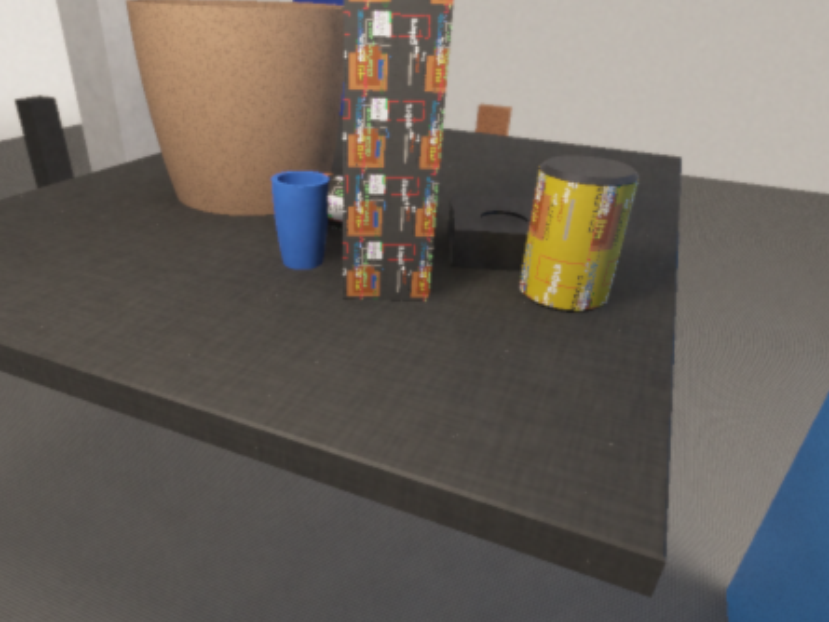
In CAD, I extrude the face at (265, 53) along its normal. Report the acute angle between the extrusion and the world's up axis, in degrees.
87°

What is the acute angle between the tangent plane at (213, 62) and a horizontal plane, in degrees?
87°

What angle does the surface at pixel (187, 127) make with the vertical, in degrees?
7°

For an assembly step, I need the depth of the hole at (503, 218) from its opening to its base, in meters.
0.004m

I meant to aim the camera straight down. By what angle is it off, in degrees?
63°

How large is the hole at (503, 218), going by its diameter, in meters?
0.045m

